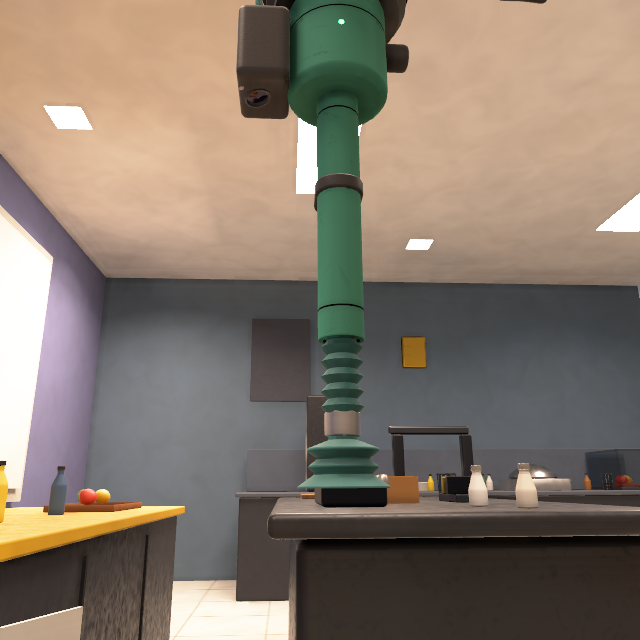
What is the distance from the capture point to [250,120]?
396.1 centimetres

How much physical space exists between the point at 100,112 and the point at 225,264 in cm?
279.4

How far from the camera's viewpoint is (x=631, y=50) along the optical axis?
334.3 centimetres

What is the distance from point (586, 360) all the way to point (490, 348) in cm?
119.5

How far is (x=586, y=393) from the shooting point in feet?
22.486

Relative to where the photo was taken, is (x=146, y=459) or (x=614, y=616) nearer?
(x=614, y=616)

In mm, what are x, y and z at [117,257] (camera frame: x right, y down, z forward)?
(-2245, -693, 6305)

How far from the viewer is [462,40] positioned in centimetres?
326.1

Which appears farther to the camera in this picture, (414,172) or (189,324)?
(189,324)

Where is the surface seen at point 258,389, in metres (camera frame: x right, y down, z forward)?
(-0.715, 0.808, 6.611)

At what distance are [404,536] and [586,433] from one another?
616.4 centimetres

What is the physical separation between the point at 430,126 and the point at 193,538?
4.790 meters

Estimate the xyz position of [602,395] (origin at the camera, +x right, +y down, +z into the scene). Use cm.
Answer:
(340.7, 91.0, 685.9)

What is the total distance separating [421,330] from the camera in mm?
6953

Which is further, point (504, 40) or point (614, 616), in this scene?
point (504, 40)

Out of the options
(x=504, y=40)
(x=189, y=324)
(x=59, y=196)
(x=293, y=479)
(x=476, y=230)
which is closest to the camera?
(x=504, y=40)

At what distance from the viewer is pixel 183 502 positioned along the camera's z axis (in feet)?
20.451

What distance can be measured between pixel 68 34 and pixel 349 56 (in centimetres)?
362.2

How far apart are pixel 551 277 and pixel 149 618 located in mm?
5850

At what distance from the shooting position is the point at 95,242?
5.916 m

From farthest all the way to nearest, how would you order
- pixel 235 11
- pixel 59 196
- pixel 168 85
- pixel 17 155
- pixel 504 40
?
pixel 59 196 > pixel 17 155 > pixel 168 85 > pixel 504 40 > pixel 235 11

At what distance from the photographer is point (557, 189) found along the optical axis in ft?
16.109

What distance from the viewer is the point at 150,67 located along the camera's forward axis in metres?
3.456
